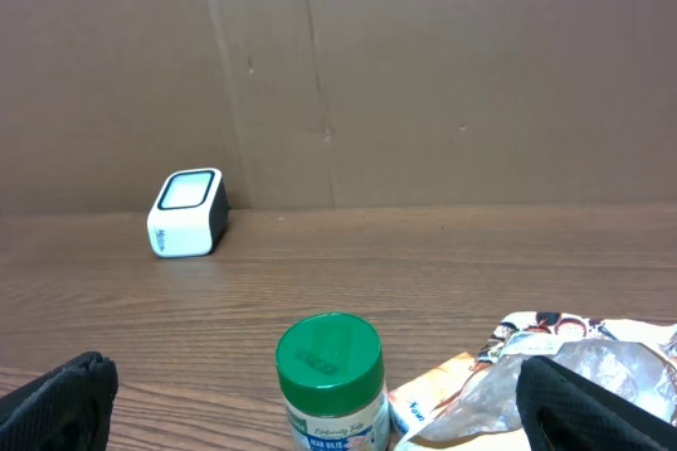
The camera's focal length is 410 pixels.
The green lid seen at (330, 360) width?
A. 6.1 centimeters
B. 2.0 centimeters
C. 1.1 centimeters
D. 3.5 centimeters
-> A.
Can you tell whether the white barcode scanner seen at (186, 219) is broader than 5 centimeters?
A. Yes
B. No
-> A.
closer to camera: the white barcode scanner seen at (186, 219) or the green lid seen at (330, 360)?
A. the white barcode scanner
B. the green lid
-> B.
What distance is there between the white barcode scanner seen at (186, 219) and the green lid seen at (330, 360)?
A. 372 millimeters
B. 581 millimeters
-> A.
